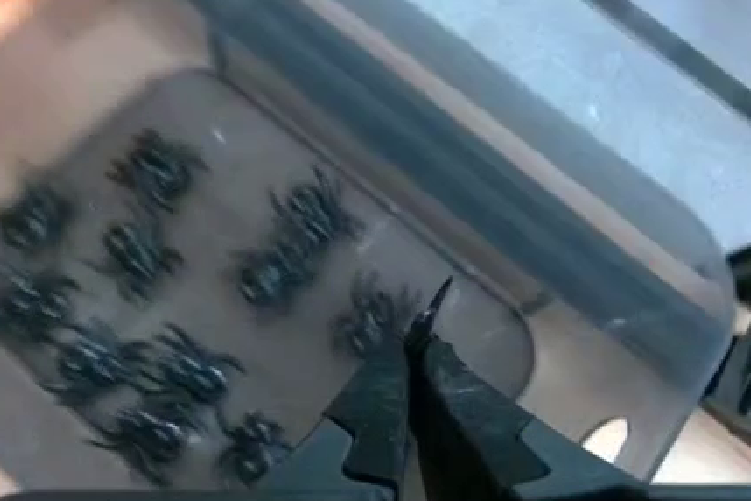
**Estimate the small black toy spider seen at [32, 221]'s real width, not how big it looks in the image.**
2.4 cm

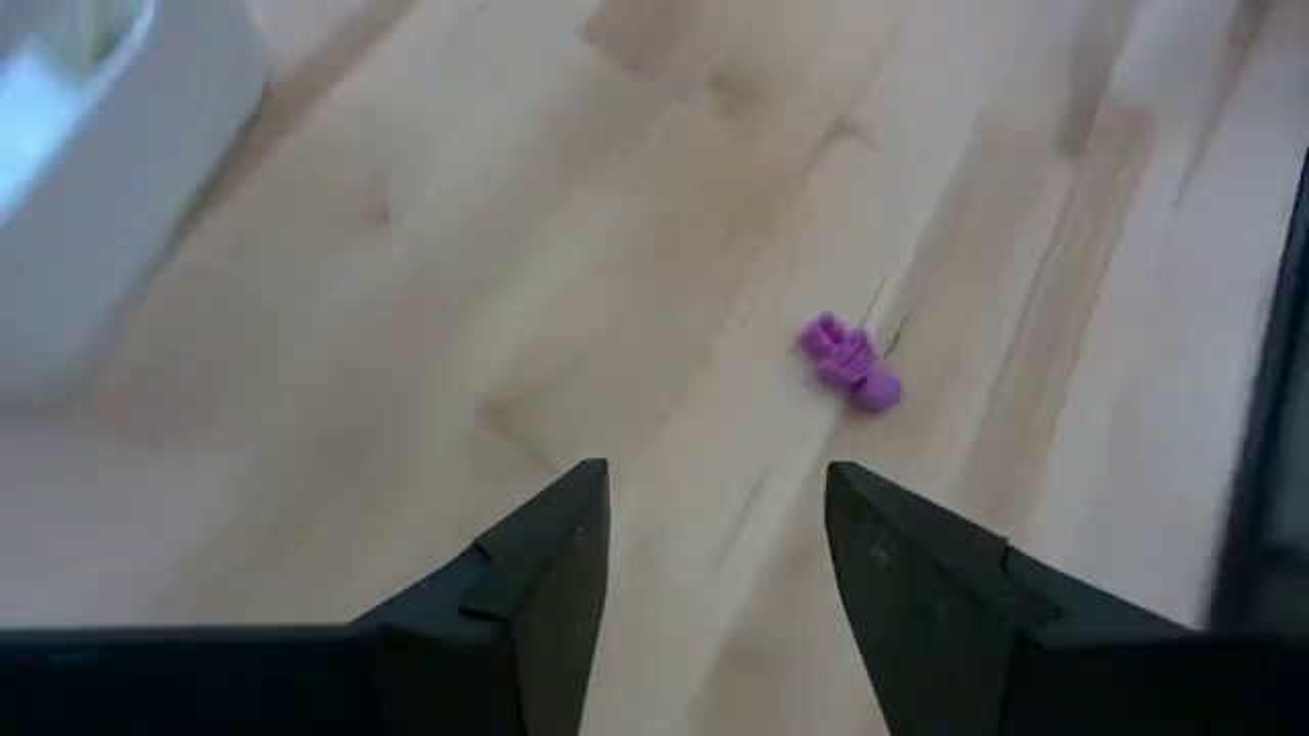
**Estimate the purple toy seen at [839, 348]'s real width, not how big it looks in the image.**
1.7 cm

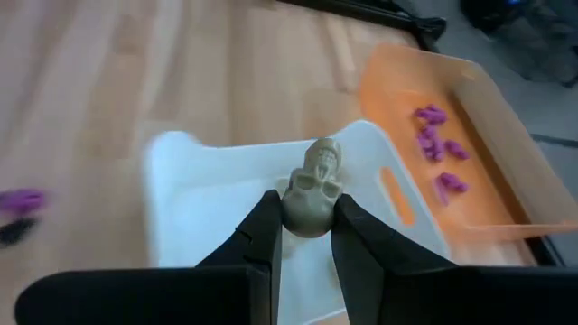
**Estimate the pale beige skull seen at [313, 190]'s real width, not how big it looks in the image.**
1.7 cm

